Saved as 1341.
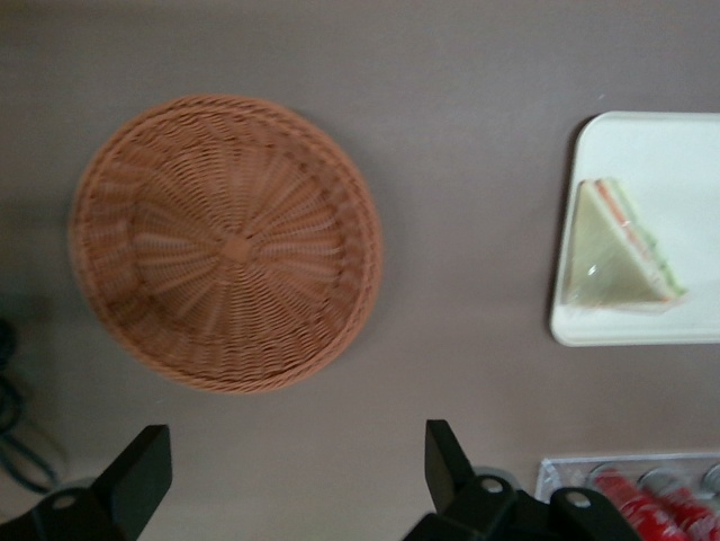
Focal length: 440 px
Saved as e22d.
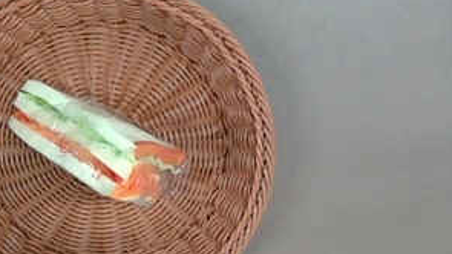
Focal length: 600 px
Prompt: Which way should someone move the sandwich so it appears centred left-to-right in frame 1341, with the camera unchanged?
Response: Left.

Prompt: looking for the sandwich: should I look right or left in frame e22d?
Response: Left.

